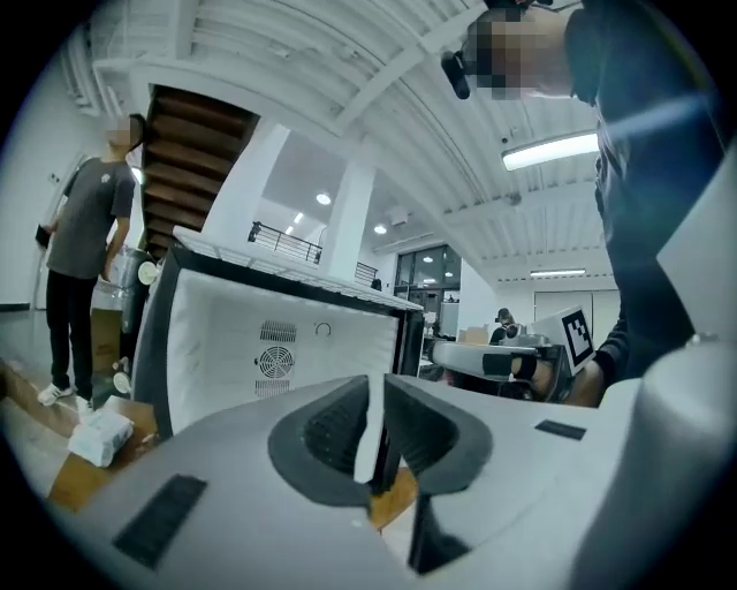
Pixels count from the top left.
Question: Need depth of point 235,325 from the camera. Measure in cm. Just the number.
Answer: 33.1

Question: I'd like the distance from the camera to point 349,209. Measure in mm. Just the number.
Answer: 1270

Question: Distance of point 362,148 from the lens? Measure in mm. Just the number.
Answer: 1368

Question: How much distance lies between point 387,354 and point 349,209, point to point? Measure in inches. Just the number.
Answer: 47.5

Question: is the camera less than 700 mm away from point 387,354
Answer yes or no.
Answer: Yes

